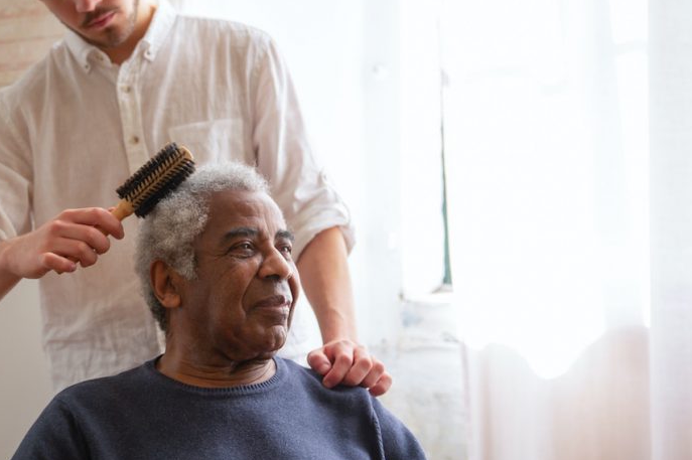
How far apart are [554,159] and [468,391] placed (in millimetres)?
494

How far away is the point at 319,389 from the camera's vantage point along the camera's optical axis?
1.40 m

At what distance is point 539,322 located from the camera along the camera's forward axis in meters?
1.74

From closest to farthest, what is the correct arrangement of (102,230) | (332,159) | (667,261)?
(102,230) → (667,261) → (332,159)

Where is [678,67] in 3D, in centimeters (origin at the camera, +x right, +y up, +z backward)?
(58, 28, -158)

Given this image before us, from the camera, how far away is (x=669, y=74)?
5.19 feet

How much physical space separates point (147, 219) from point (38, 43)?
0.99 meters

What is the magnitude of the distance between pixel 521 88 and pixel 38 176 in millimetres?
941

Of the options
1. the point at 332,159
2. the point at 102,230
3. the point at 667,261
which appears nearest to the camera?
the point at 102,230

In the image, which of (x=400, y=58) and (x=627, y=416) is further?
(x=400, y=58)

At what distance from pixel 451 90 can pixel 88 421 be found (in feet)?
3.16

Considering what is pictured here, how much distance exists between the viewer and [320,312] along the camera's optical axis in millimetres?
1538

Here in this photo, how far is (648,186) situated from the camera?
1.64 metres

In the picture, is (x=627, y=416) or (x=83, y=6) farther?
(x=627, y=416)

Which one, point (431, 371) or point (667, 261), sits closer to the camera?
point (667, 261)

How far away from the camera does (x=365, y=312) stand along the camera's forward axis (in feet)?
7.58

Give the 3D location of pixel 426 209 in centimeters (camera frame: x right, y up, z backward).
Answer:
(20, 5, -228)

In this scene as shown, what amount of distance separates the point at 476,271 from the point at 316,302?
0.40m

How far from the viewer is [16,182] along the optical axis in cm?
165

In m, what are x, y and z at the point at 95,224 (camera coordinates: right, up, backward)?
(-0.36, 0.01, -1.25)

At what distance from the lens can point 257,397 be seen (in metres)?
1.33

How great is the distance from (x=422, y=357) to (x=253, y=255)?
3.28 ft

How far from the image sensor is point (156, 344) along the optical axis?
1576 mm
